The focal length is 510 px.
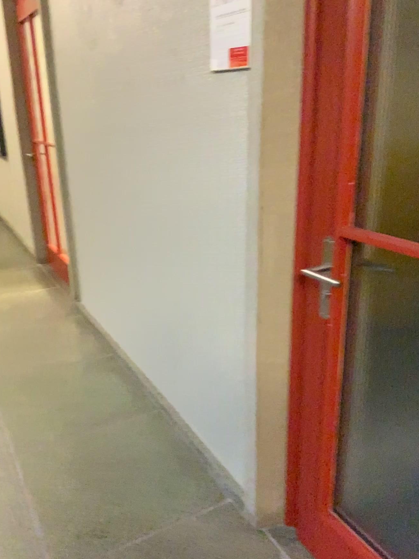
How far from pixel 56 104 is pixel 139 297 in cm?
159

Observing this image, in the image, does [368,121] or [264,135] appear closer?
[368,121]

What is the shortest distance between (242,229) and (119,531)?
3.71ft

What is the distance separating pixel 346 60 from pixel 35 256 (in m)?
4.17

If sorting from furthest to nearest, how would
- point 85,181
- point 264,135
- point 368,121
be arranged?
1. point 85,181
2. point 264,135
3. point 368,121

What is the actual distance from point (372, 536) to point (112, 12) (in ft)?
7.33

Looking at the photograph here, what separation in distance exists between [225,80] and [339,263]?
2.14ft

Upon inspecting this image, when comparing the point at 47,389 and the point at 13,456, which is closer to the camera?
the point at 13,456

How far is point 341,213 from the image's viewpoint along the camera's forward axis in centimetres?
129

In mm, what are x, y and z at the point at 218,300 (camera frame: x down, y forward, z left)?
(73, 1830, -32)

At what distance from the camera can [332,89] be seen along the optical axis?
124 cm

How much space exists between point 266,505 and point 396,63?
75.5 inches

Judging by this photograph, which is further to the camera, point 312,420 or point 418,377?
point 418,377

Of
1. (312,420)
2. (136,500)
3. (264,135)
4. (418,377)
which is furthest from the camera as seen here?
(418,377)

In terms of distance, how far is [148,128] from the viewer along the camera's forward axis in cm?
211

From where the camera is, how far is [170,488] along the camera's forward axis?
1981 mm

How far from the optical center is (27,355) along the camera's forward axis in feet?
9.92

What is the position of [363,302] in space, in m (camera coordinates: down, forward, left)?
(0.07, 1.49, -0.45)

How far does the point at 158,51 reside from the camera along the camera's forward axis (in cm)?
191

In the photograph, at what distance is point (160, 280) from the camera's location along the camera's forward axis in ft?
7.48

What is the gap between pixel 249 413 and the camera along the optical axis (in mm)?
1688

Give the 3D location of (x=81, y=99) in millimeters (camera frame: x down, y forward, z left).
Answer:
(-1004, 2867, 717)

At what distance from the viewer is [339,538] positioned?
151 centimetres
